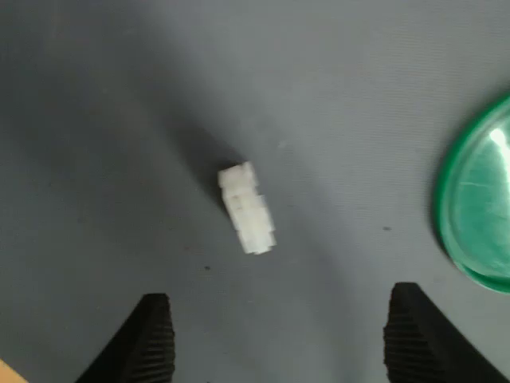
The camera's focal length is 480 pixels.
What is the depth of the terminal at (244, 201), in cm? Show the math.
Real span ≈ 3.3 cm
Edge pixels: (231, 166), (263, 253)
Apparent span = sqrt((263 - 231)^2 + (253 - 166)^2) = 93 px
Distance from the camera = focal length * real span / apparent span = 480 * 3.3 / 93 = 17.0 cm
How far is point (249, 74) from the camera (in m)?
0.169
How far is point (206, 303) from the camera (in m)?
0.199
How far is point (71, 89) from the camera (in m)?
0.167
